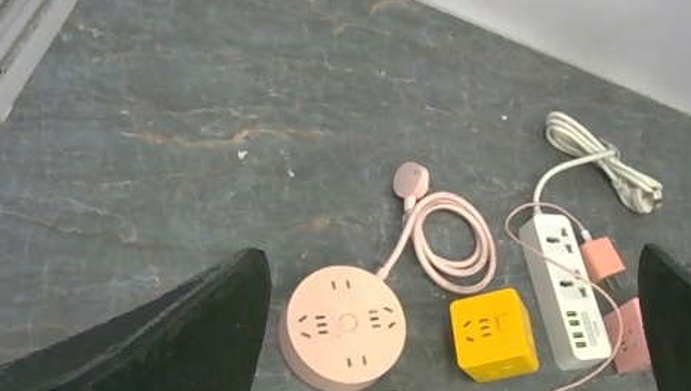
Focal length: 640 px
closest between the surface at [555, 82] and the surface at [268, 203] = surface at [268, 203]
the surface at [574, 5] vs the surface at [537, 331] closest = surface at [537, 331]
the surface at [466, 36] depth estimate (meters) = 0.82
